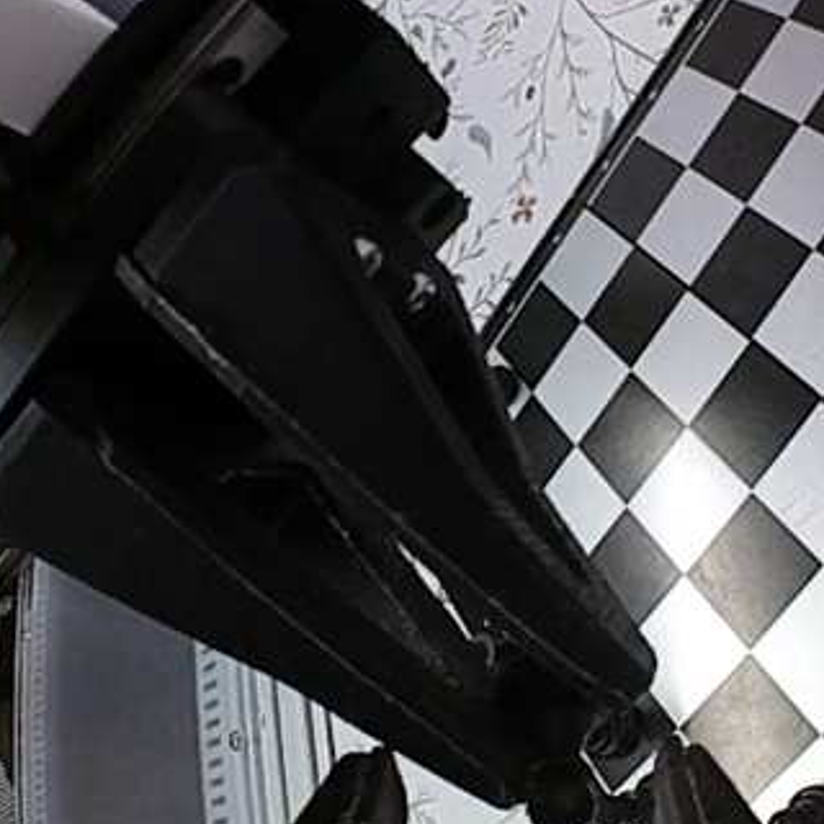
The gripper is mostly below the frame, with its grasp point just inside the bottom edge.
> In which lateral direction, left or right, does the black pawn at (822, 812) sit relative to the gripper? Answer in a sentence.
Relative to the end effector, the black pawn at (822, 812) falls on the right.
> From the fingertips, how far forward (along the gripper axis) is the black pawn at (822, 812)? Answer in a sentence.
The gripper's remaining advance to be level with the black pawn at (822, 812) is 5.6 centimeters.
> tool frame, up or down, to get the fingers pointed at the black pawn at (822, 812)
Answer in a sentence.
In the gripper frame, pointing straight at the black pawn at (822, 812) requires the gripper to move down.
